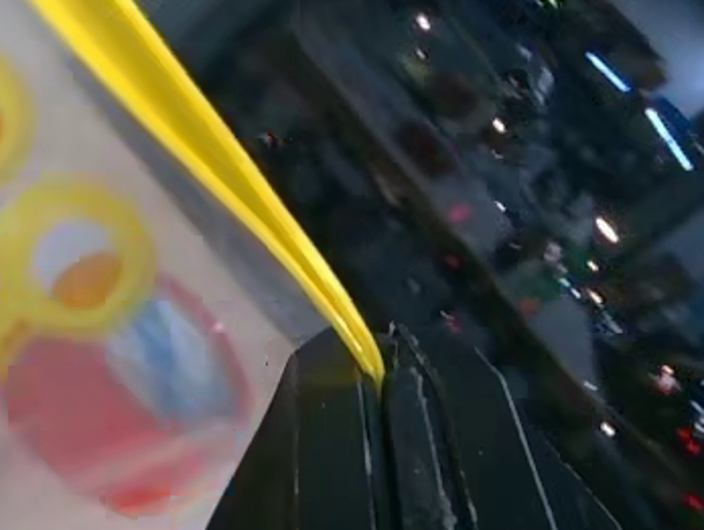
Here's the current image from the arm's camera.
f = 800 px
Please estimate how far the spot at column 475, row 419 lies from the spot at column 372, row 360. In millimeters, please.

13 millimeters

What's the distance from my viewpoint to the spot at column 141, row 43 (millimeters)?

65 millimeters

Need depth of the spot at column 372, row 360 from the camera. In millimeters, please.

81 millimeters

how far away is the spot at column 414, row 457 from the camera in this shot
In millimeters, please.

69 millimeters

Find the depth of the spot at column 394, row 358. In millimeters, please.

81 millimeters

